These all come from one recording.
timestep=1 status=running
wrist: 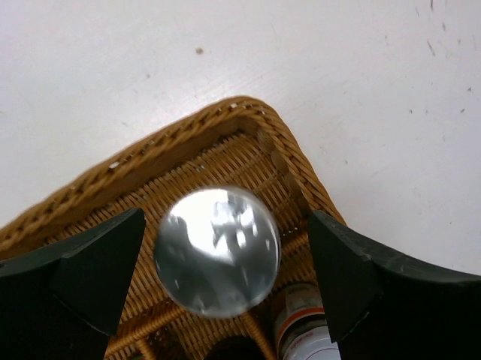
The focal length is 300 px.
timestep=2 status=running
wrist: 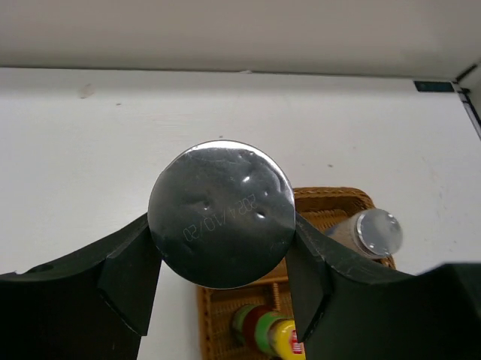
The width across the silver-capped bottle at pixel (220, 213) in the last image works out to 5.7 cm.
